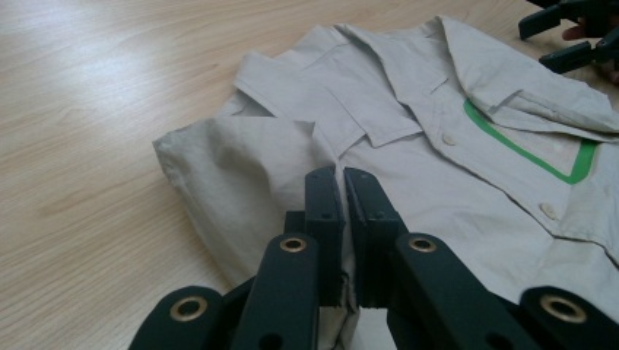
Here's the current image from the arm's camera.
Query: Can you estimate how far the point at [38, 61] is from the point at [294, 235]?
A: 8.6 cm
B: 24.4 cm
C: 12.1 cm
D: 17.2 cm
Result: B
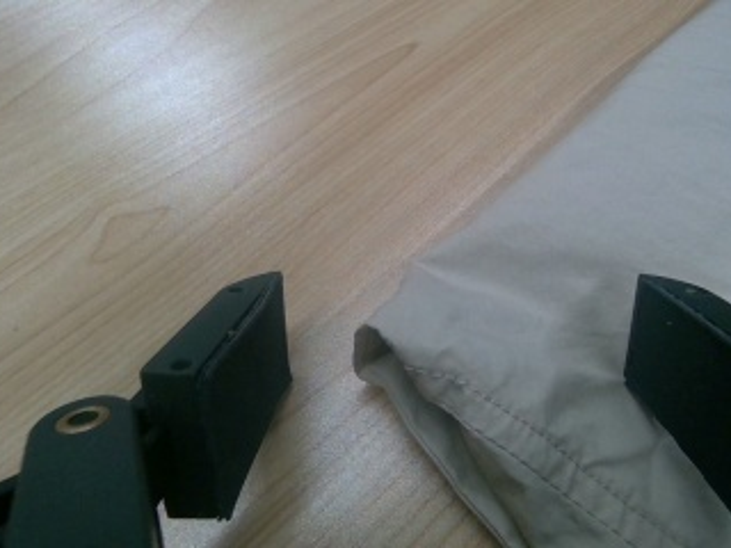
Query: Can you estimate how far the point at [330, 129] is from the point at [74, 65]?
A: 16.6 cm
B: 4.4 cm
C: 2.3 cm
D: 8.6 cm
Result: D
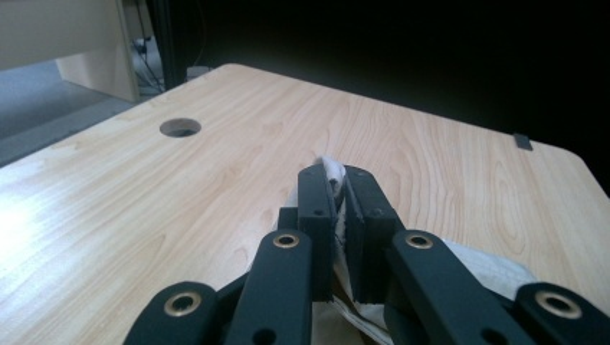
Query: Can you estimate how far the point at [429, 258] is from the point at [455, 131]?
A: 97.7 cm
B: 46.5 cm
C: 67.4 cm
Result: B
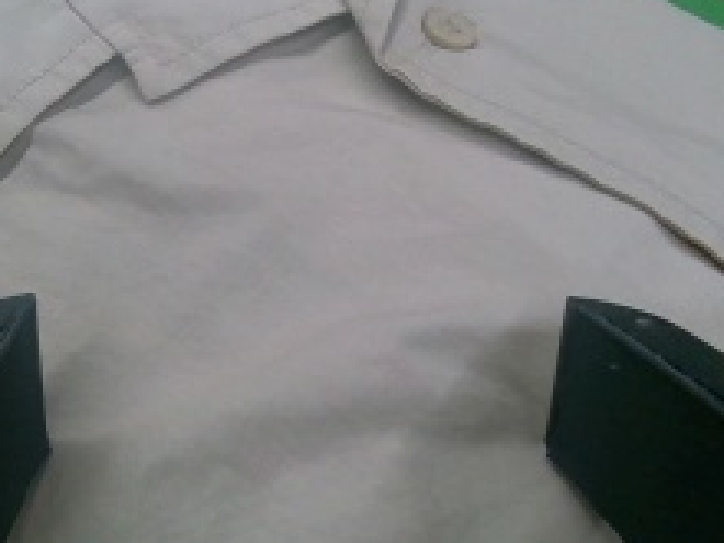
Query: Can you estimate how far the point at [528, 337] is from the point at [129, 531]?
A: 1.4 cm
B: 3.8 cm
C: 2.3 cm
D: 6.2 cm
Result: D
